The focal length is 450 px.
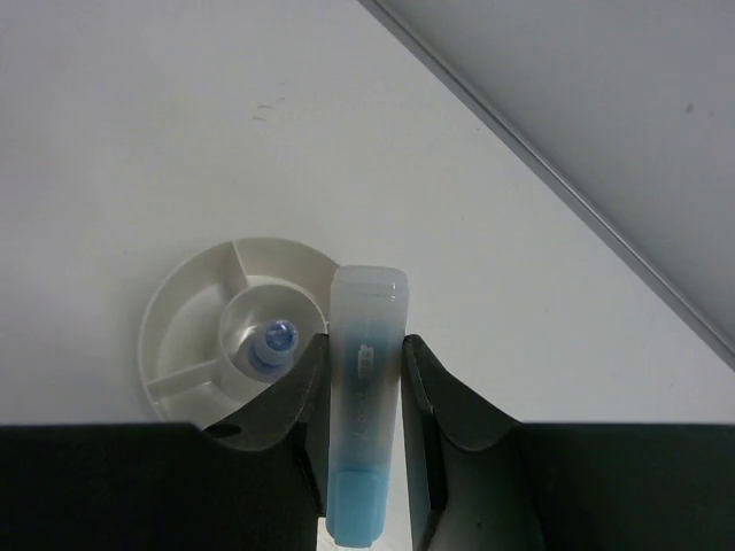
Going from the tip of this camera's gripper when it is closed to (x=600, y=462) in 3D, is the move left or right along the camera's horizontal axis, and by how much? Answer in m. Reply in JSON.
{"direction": "right", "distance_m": 0.019}

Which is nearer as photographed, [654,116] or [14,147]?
[14,147]

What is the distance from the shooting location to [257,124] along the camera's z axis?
445 mm

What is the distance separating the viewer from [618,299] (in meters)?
0.52

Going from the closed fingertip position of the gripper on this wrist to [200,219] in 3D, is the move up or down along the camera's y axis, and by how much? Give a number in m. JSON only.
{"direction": "up", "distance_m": 0.074}

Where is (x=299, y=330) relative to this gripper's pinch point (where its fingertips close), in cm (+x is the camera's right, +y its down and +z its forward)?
(-4.3, 0.8, 12.2)

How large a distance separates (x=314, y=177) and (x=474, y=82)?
299 mm

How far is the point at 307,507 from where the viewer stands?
0.08 meters

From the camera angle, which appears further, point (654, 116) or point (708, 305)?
point (708, 305)

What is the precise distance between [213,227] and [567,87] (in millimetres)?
444

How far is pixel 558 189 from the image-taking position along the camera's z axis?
57.9 cm

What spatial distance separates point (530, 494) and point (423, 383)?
2.40 inches

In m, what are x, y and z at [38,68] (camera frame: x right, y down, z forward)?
(-0.294, -0.186, 0.390)

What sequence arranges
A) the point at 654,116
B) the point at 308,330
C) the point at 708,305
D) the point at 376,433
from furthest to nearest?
the point at 708,305 → the point at 654,116 → the point at 308,330 → the point at 376,433

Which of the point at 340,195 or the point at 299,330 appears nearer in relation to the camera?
the point at 299,330

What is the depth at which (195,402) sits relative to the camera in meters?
0.27

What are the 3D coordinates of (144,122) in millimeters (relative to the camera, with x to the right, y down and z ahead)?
(-210, -144, 405)

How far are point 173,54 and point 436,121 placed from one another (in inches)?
11.35

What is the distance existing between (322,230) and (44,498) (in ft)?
1.32

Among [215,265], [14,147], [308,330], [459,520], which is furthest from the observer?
[14,147]

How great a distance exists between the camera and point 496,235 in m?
0.50

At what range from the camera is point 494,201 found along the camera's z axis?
0.51 meters

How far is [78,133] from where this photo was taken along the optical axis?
38.1 cm

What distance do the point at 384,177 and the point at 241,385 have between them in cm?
28.7

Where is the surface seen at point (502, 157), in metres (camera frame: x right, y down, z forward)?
(0.153, -0.149, 0.546)

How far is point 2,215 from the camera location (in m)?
0.34

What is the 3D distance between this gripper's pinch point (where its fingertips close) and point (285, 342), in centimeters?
8.3
